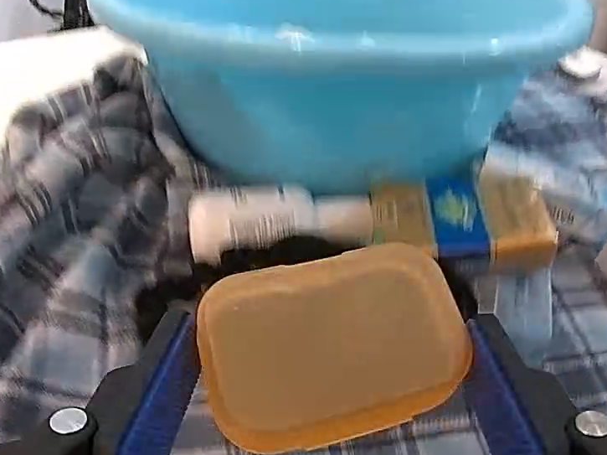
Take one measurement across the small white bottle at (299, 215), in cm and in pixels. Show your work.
Real span ≈ 8.9 cm
Endpoints: (189, 230), (370, 207)
Span in the image = √((370 − 189)² + (230 − 207)²) = 182 px
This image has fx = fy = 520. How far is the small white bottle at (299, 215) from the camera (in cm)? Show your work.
Distance from the camera = focal length × real span / span in the image = 520 × 8.9 / 182 = 25.4 cm
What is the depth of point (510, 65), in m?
0.19
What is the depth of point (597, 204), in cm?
25.4
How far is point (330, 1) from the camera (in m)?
0.42
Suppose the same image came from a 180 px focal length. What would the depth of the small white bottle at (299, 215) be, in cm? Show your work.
Distance from the camera = focal length × real span / span in the image = 180 × 8.9 / 182 = 8.8 cm
